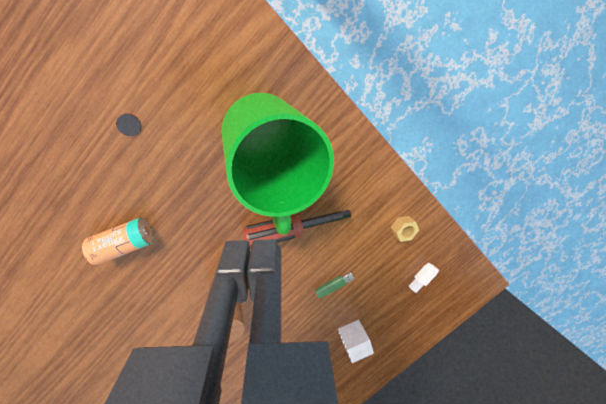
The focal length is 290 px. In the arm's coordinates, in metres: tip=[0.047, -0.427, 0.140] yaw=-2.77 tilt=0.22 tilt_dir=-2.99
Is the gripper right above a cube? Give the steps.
Cube: pixel (355, 341)
Spot straight below the gripper: (228, 137)
Offset right in the picture ≈ 0.130 m
Offset up in the picture ≈ -0.288 m
Picture right, in the arm's axes = (cos(yaw), sin(yaw)) = (cos(-2.77), sin(-2.77)) = (-0.932, -0.363)
Picture up, in the arm's axes = (-sin(yaw), cos(yaw)) = (0.363, -0.932)
Move = offset right · picture right + offset up · picture up = 0.130 · (-0.932, -0.363) + (-0.288) · (0.363, -0.932) = (-0.226, 0.221) m
Target = tip + move = (0.047, -0.427) + (-0.226, 0.221) = (-0.179, -0.206) m
Distance to move = √((-0.226)² + 0.221²) = 0.316 m
Lined up (within 0.02 m)? 0.316 ≥ 0.02, so no
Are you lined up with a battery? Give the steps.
Battery: pixel (117, 241)
Spot straight below the gripper: (228, 137)
Offset right in the picture ≈ -0.105 m
Offset up in the picture ≈ -0.076 m
Picture right, in the arm's axes = (cos(yaw), sin(yaw)) = (cos(-2.77), sin(-2.77)) = (-0.932, -0.363)
Picture up, in the arm's axes = (-sin(yaw), cos(yaw)) = (0.363, -0.932)
Move = offset right · picture right + offset up · picture up = -0.105 · (-0.932, -0.363) + (-0.076) · (0.363, -0.932) = (0.070, 0.109) m
Target = tip + move = (0.047, -0.427) + (0.070, 0.109) = (0.117, -0.318) m
Distance to move = √(0.070² + 0.109²) = 0.130 m
Lined up (within 0.02 m)? 0.130 ≥ 0.02, so no
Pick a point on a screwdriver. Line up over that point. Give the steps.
Screwdriver: pixel (296, 230)
Spot straight below the gripper: (228, 137)
Offset right in the picture ≈ 0.054 m
Offset up in the picture ≈ -0.096 m
Picture right, in the arm's axes = (cos(yaw), sin(yaw)) = (cos(-2.77), sin(-2.77)) = (-0.932, -0.363)
Picture up, in the arm's axes = (-sin(yaw), cos(yaw)) = (0.363, -0.932)
Move = offset right · picture right + offset up · picture up = 0.054 · (-0.932, -0.363) + (-0.096) · (0.363, -0.932) = (-0.085, 0.070) m
Target = tip + move = (0.047, -0.427) + (-0.085, 0.070) = (-0.038, -0.357) m
Distance to move = √((-0.085)² + 0.070²) = 0.110 m
Lined up already (within 0.02 m)? 0.110 ≥ 0.02, so no
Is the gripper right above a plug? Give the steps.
Plug: pixel (334, 284)
Spot straight below the gripper: (228, 137)
Offset right in the picture ≈ 0.105 m
Offset up in the picture ≈ -0.196 m
Picture right, in the arm's axes = (cos(yaw), sin(yaw)) = (cos(-2.77), sin(-2.77)) = (-0.932, -0.363)
Picture up, in the arm's axes = (-sin(yaw), cos(yaw)) = (0.363, -0.932)
Move = offset right · picture right + offset up · picture up = 0.105 · (-0.932, -0.363) + (-0.196) · (0.363, -0.932) = (-0.169, 0.145) m
Target = tip + move = (0.047, -0.427) + (-0.169, 0.145) = (-0.122, -0.282) m
Distance to move = √((-0.169)² + 0.145²) = 0.223 m
Lined up (within 0.02 m)? 0.223 ≥ 0.02, so no
